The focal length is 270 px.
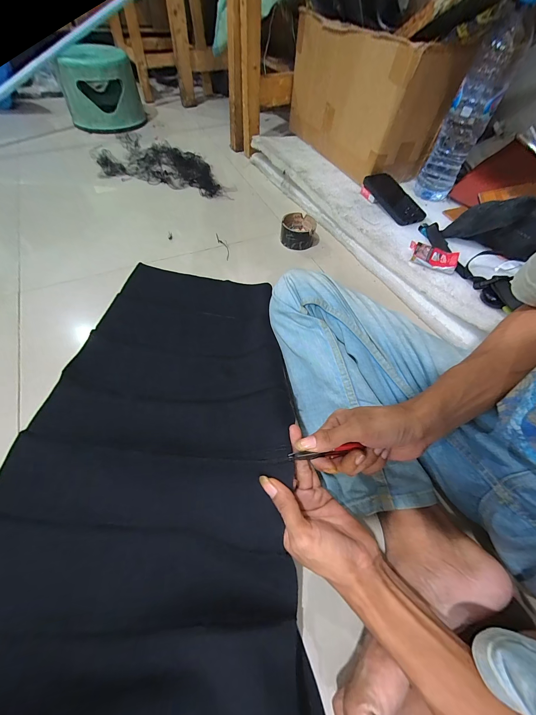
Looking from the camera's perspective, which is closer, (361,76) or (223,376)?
(223,376)

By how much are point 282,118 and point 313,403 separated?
1.23 metres

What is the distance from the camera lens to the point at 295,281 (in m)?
0.43

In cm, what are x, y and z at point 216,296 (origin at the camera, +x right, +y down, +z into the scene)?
(-10.6, -12.5, 55.8)

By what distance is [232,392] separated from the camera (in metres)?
0.39

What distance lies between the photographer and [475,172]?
676 mm

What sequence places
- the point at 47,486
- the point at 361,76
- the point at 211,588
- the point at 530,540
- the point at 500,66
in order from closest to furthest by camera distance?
the point at 530,540 → the point at 211,588 → the point at 47,486 → the point at 500,66 → the point at 361,76

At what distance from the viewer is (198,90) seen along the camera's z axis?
110.5 cm

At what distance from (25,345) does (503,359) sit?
0.69m

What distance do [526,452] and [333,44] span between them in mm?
890

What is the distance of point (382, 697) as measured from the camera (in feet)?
0.73

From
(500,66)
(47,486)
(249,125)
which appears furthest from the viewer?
(249,125)

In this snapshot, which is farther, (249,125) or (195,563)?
(249,125)

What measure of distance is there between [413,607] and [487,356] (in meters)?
0.25

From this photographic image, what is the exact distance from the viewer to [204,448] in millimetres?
326

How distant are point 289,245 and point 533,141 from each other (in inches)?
26.51

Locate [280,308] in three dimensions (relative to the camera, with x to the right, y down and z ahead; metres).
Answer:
(0.020, -0.081, 0.449)

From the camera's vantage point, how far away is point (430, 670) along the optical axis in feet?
0.65

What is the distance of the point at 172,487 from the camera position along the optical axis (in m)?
0.33

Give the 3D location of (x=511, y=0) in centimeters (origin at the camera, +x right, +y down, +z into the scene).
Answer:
(40.2, -58.9, 45.1)

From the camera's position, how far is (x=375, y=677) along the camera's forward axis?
0.23 metres

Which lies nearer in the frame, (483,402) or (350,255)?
(483,402)

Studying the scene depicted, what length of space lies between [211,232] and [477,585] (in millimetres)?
743
